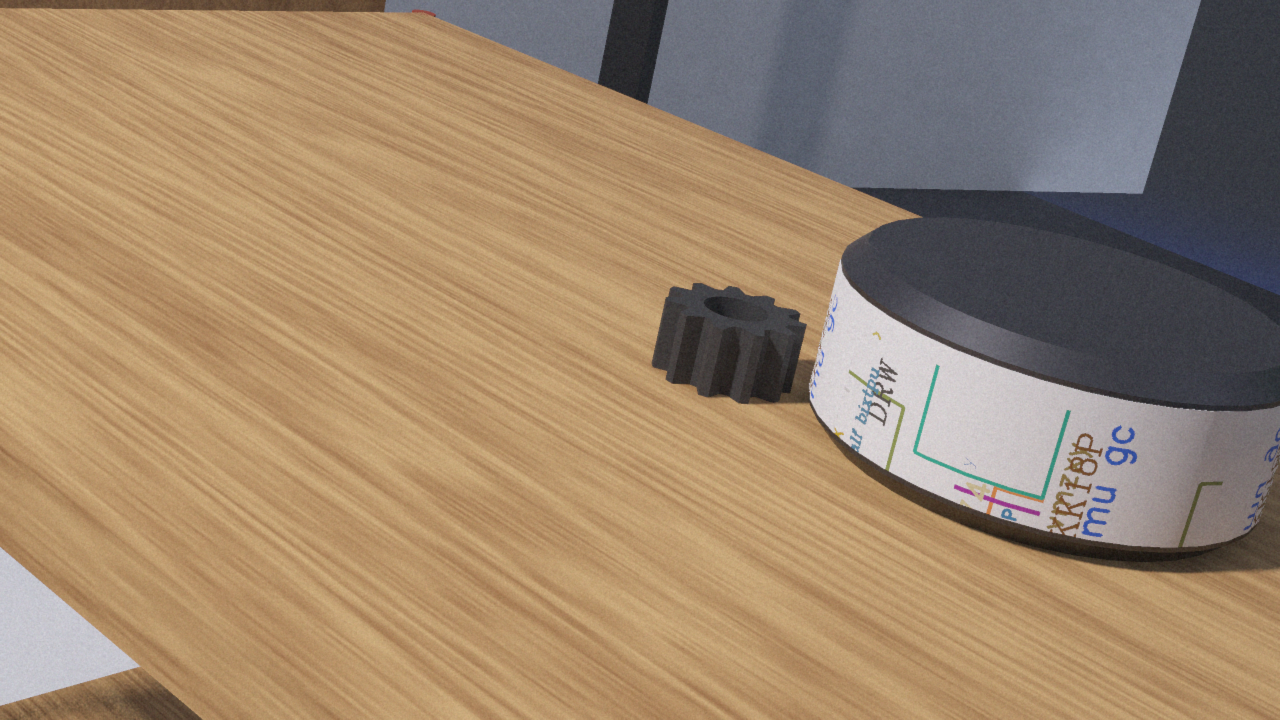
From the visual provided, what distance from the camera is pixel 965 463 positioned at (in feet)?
1.027

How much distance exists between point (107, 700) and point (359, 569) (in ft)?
1.330

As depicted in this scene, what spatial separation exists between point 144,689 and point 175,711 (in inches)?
0.65

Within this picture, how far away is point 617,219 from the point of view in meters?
0.451

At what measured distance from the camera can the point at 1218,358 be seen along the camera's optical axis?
0.318 m

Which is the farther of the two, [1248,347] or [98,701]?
[98,701]

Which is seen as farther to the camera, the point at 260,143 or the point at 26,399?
the point at 260,143

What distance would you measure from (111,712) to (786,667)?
42.3 centimetres

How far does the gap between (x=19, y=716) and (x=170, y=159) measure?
0.879 feet

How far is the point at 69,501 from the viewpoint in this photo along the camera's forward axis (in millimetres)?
265

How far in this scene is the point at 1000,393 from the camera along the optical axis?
30.8 centimetres

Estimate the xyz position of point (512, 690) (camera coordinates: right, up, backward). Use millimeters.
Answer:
(-16, -42, -241)

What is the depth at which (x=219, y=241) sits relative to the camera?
379 millimetres

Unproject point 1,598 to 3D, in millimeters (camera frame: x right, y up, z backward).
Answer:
(-240, -90, -712)

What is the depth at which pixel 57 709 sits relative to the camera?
0.623 metres

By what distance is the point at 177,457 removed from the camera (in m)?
0.284

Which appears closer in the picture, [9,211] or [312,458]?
[312,458]
